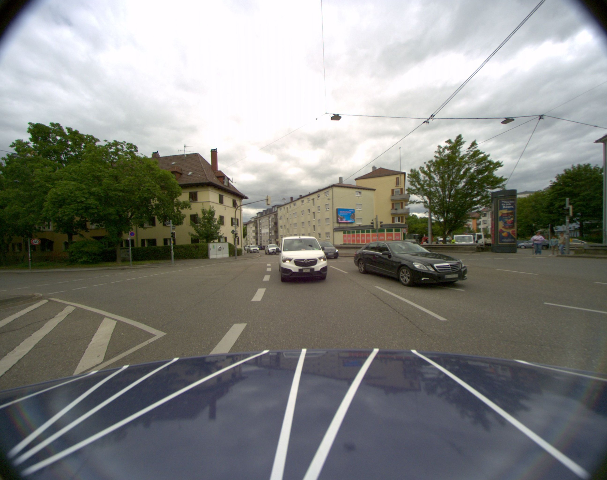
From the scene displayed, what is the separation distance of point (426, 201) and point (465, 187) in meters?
3.38

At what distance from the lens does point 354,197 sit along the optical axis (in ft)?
143

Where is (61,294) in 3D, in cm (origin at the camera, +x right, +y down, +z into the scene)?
(-970, 207, 851)

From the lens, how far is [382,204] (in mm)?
45384

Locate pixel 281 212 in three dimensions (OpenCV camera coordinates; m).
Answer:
(-7.40, -9.43, 67.06)

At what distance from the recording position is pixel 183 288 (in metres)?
8.38

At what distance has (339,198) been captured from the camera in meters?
41.8

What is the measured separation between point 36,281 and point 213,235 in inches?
498

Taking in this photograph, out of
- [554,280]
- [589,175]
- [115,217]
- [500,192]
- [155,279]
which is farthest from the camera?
[589,175]

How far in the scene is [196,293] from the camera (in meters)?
7.31

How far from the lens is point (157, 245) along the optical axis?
28.0m

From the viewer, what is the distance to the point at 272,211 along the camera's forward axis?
261ft

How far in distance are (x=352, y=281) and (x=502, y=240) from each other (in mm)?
15780

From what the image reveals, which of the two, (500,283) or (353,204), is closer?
(500,283)

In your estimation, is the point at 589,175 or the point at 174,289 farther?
the point at 589,175

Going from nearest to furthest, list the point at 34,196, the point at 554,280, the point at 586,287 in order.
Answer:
1. the point at 586,287
2. the point at 554,280
3. the point at 34,196

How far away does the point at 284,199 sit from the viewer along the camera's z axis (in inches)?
1188

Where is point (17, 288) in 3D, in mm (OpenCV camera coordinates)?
(-14519, 2351, 10788)

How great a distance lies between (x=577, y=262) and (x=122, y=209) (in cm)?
3118

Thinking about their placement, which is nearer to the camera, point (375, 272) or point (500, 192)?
point (375, 272)

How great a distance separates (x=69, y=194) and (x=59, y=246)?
80.9 feet

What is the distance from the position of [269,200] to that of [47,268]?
2391 cm

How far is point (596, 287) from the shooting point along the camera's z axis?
6.20 m
